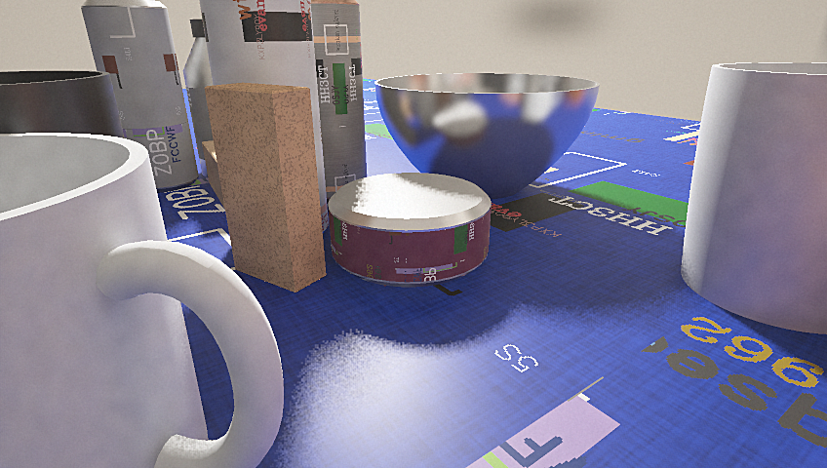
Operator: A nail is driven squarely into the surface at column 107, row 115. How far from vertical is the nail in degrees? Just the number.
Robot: 90
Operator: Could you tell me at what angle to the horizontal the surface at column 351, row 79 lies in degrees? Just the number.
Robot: 90
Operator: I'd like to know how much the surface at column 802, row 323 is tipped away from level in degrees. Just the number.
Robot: 84
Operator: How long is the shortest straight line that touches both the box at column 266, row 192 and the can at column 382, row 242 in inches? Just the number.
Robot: 0.3
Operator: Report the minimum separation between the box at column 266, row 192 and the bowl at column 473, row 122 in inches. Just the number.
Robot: 3.9
